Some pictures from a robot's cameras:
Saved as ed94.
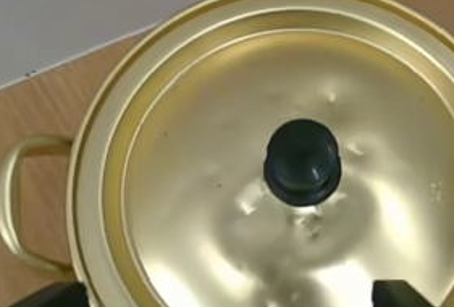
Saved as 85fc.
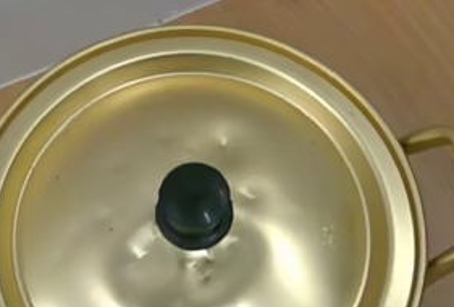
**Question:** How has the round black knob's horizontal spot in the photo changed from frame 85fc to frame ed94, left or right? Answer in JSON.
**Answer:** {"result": "right"}

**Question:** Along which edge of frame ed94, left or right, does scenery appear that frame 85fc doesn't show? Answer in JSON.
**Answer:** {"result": "left"}

